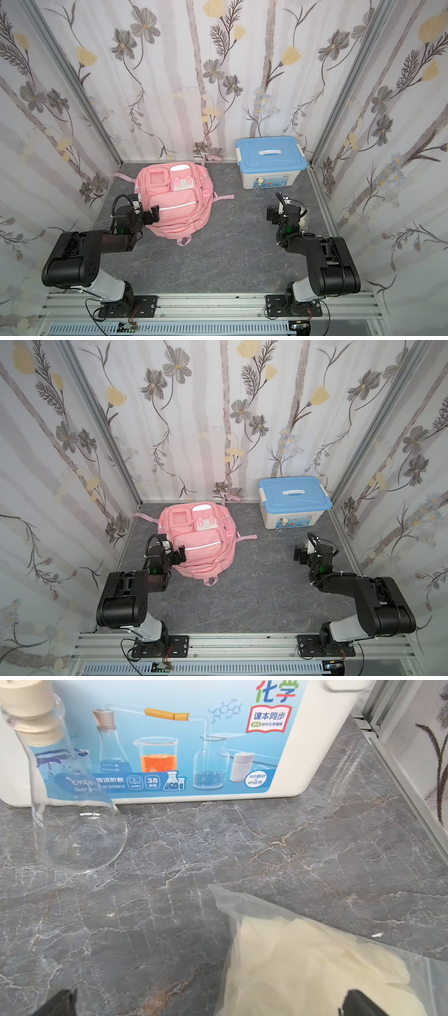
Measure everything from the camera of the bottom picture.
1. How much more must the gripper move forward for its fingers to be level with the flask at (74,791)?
The flask at (74,791): 12.3 centimeters.
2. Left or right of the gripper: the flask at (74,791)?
I'd say left.
